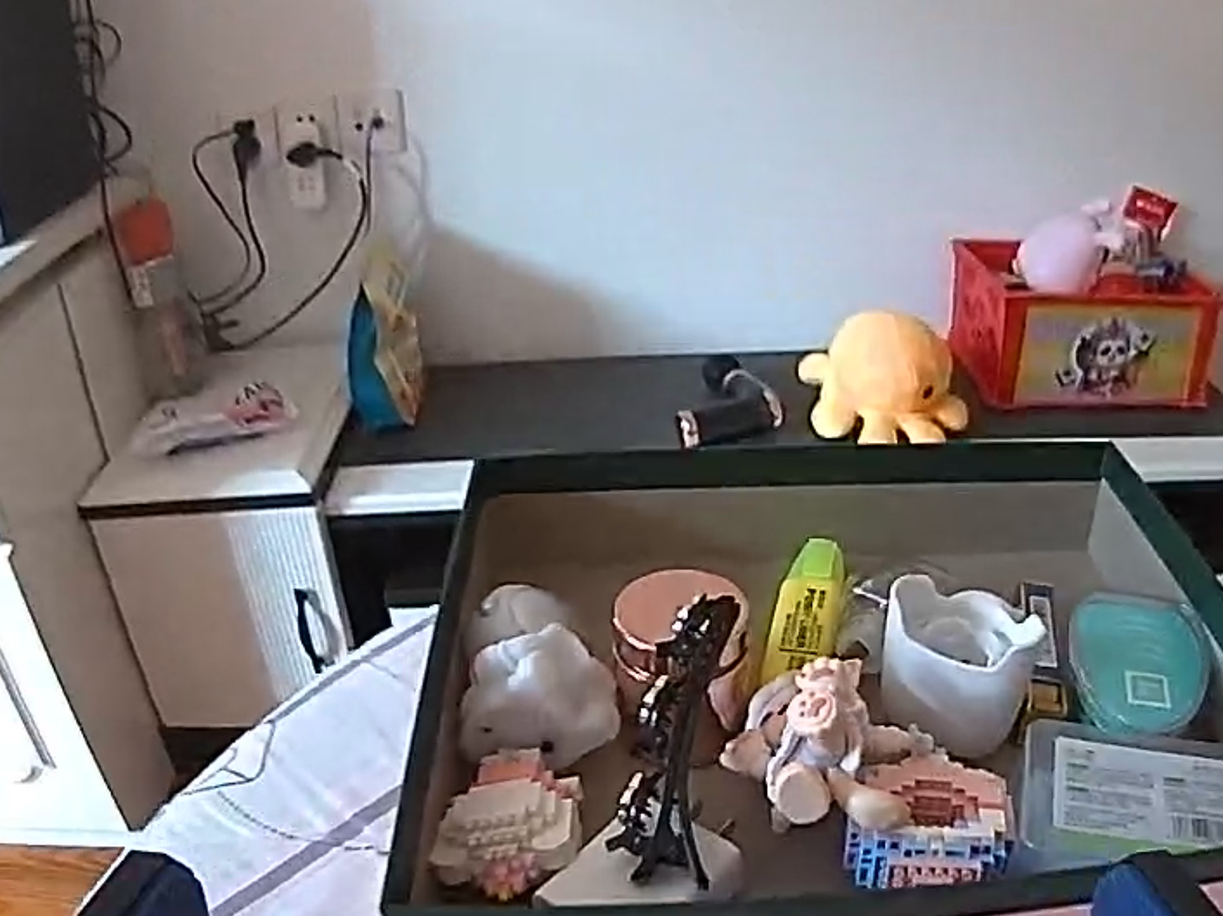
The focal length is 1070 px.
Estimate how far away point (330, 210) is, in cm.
132.2
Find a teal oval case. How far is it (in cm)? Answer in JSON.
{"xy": [1144, 662], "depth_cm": 35.0}
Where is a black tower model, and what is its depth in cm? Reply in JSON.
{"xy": [674, 766], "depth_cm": 31.0}
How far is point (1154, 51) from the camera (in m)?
1.25
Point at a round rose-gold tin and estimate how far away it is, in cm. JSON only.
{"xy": [653, 619], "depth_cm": 34.8}
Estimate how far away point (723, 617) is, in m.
0.33
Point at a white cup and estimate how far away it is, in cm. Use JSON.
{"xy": [951, 662], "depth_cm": 33.8}
